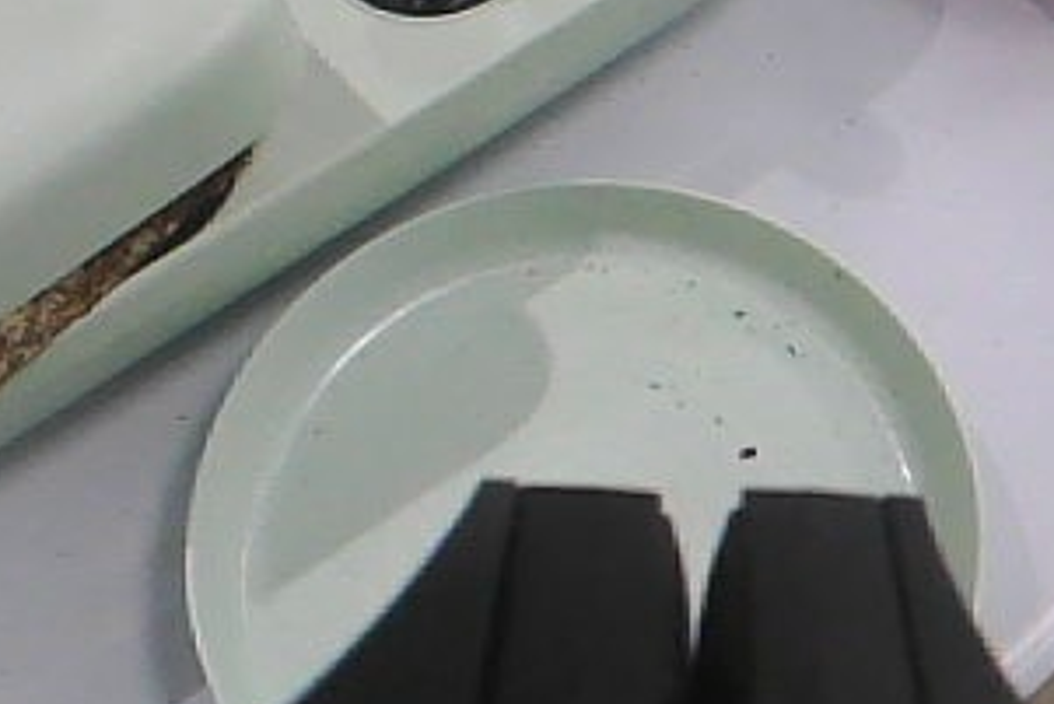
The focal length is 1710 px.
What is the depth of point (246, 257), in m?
0.410
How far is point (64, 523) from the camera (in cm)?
41.5
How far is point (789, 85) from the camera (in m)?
0.504
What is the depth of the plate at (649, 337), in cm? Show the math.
True span ≈ 18.1 cm
Opposite edges: (193, 498), (925, 359)
Apparent span = √((925 − 193)² + (498 − 359)²) = 745 px
Distance from the camera = focal length × true span ÷ apparent span = 1710 × 18.1 ÷ 745 = 41.5 cm
